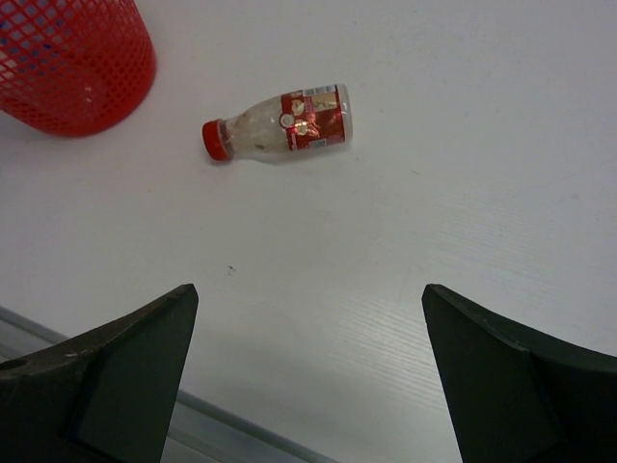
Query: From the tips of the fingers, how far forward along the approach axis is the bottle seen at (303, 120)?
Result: approximately 23.8 centimetres
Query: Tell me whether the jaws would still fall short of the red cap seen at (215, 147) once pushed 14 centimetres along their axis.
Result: yes
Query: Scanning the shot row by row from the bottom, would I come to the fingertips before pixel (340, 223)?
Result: yes
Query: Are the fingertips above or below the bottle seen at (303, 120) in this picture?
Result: below
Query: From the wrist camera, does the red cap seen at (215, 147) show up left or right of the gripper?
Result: left
